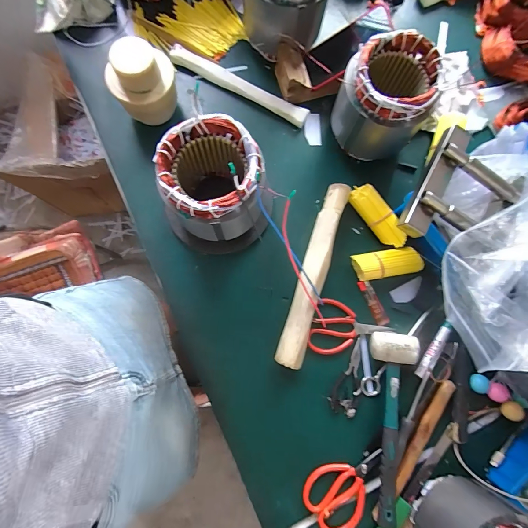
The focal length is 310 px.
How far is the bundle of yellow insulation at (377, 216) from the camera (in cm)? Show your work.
Edges: (354, 187), (402, 247)
Actual span ≈ 14.4 cm
Span in the image = √((402 - 354)² + (247 - 187)²) = 77 px
Distance from the camera = focal length · actual span / span in the image = 310 · 14.4 / 77 = 58.0 cm
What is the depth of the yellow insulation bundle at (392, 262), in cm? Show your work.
Edges: (353, 269), (421, 257)
Actual span ≈ 12.7 cm
Span in the image = √((421 - 353)² + (269 - 257)²) = 69 px
Distance from the camera = focal length · actual span / span in the image = 310 · 12.7 / 69 = 57.1 cm
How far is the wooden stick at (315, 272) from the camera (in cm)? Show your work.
Edges: (339, 183), (286, 367)
Actual span ≈ 34.2 cm
Span in the image = √((339 - 286)² + (367 - 183)²) = 191 px
Distance from the camera = focal length · actual span / span in the image = 310 · 34.2 / 191 = 55.5 cm
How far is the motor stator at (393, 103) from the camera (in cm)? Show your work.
Edges: (386, 32), (385, 157)
Actual span ≈ 22.3 cm
Span in the image = √((386 - 385)² + (157 - 32)²) = 125 px
Distance from the camera = focal length · actual span / span in the image = 310 · 22.3 / 125 = 55.3 cm
